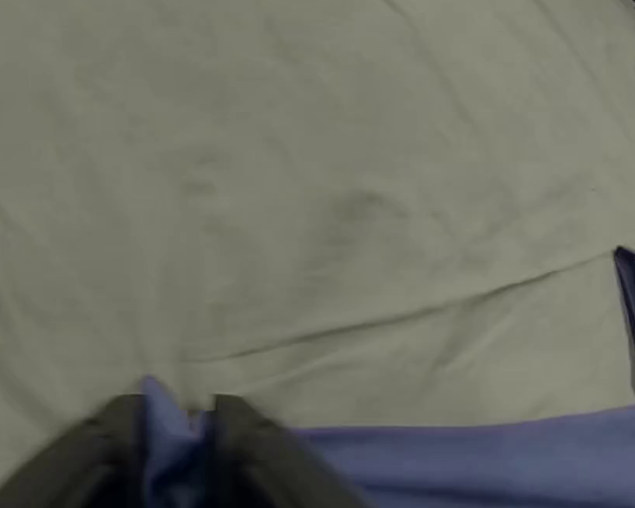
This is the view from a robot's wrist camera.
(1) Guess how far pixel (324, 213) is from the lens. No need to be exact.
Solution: 141 millimeters.
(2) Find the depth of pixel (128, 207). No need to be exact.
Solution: 116 millimeters.
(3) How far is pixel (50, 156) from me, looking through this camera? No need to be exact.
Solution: 112 millimeters.
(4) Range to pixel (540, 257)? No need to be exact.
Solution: 179 millimeters.
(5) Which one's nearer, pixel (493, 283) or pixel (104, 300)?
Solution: Pixel (104, 300).
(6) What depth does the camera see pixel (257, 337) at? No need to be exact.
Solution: 119 millimeters.
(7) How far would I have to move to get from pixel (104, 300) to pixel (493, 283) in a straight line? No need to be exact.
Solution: 134 millimeters.
